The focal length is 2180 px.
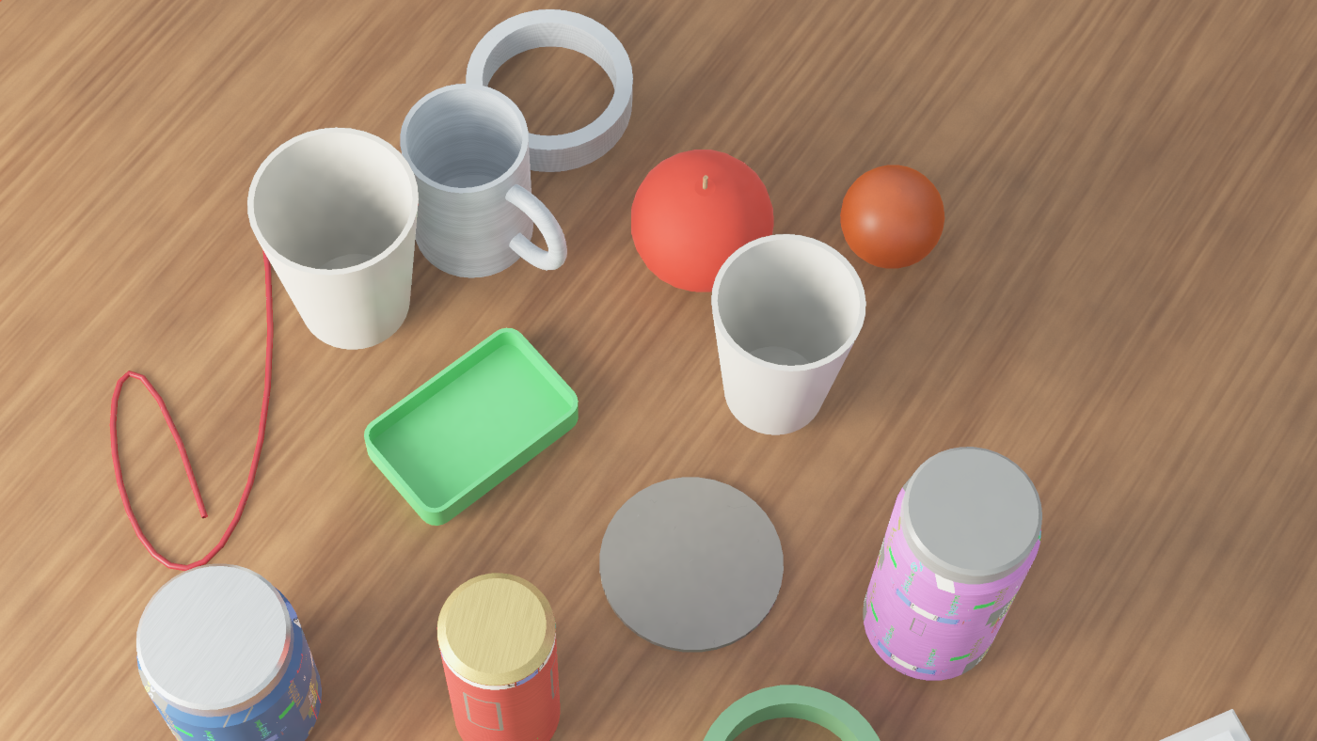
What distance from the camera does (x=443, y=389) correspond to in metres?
1.167

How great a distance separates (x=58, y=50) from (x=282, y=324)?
8.93 inches

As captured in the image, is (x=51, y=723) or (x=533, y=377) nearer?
(x=51, y=723)

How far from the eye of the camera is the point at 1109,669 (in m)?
1.111

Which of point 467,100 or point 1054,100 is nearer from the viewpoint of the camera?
point 467,100

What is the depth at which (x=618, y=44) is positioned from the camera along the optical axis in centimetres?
124.1

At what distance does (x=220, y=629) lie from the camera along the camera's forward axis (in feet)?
3.284

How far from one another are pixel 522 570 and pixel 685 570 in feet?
0.277

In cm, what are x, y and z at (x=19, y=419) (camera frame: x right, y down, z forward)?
(-34.0, 2.6, 115.7)

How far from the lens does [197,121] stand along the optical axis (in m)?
1.240

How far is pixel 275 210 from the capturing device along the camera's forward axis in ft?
3.697

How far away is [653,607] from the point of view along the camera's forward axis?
111.6cm

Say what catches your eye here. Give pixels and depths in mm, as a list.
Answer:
- coaster (690, 564): 1126 mm
- jar (228, 658): 995 mm

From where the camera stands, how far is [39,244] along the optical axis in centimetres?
120.3

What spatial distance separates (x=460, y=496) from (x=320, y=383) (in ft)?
0.357

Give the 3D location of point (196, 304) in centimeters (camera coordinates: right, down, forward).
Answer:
(-25.3, -3.6, 119.0)

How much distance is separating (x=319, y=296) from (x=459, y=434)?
11.0cm

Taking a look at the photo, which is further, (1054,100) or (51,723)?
(1054,100)
